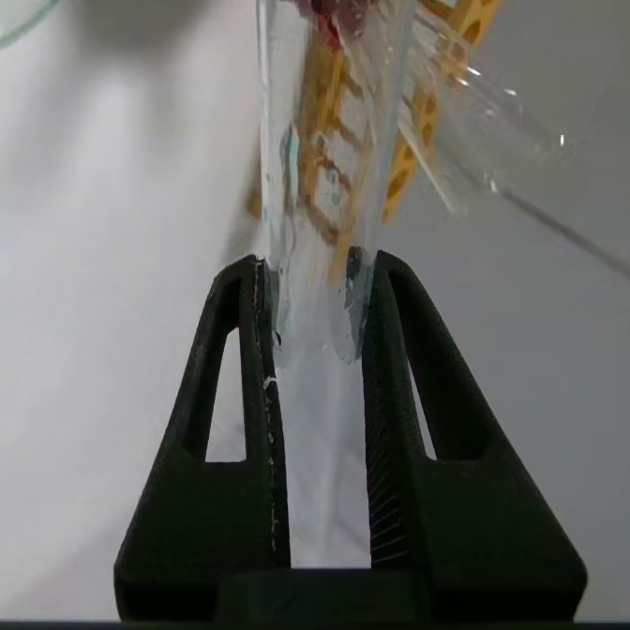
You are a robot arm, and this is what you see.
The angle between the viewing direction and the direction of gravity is 76 deg.
